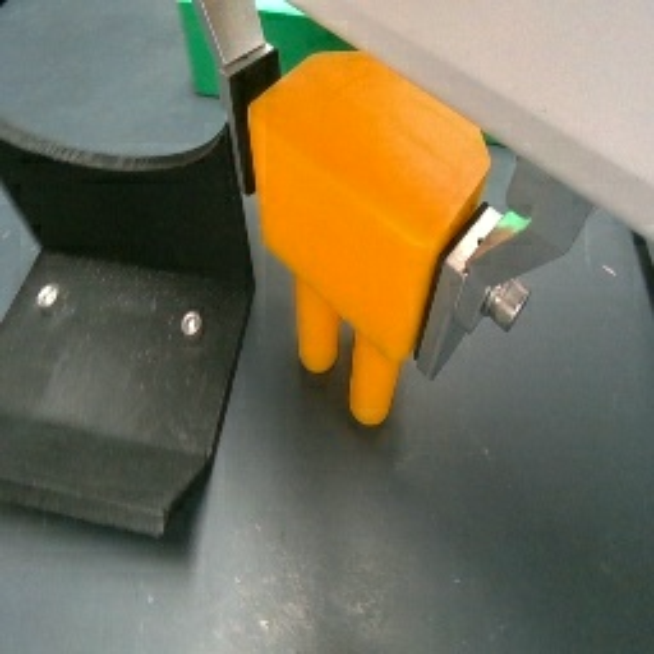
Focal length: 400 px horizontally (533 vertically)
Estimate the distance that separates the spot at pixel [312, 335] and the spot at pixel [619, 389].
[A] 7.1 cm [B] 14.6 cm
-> B
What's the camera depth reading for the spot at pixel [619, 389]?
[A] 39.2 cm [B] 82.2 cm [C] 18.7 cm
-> C
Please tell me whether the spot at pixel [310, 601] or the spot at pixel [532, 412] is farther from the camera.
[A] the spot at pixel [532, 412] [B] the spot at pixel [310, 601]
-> A
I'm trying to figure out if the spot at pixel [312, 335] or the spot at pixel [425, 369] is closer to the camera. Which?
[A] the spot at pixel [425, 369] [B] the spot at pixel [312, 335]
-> A
